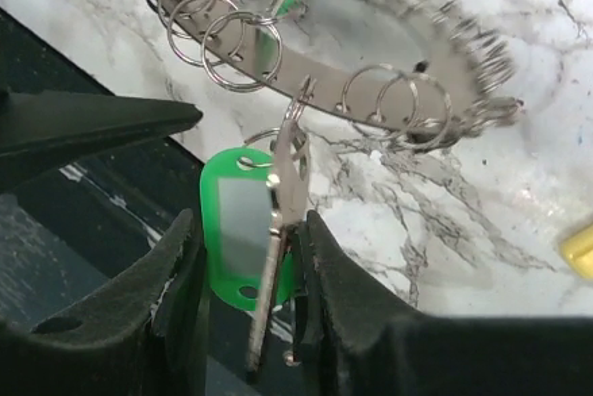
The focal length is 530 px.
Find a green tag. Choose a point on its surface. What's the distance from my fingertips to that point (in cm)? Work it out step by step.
Where the fingertips would meet: at (260, 222), depth ≈ 14.9 cm
Green tag: at (233, 189), depth ≈ 12.2 cm
Ahead = object depth − fingertip depth = 12.2 − 14.9 = -2.7 cm
Right of the fingertips ≈ -0.5 cm
Down from the fingertips ≈ -1.1 cm
Total distance = √(ahead² + right² + down²) = √((-2.7)² + (-0.5)² + (-1.1)²) = 3.0 cm
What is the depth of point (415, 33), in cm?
27.3
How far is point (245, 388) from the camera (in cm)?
38.9
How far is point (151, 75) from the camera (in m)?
0.328
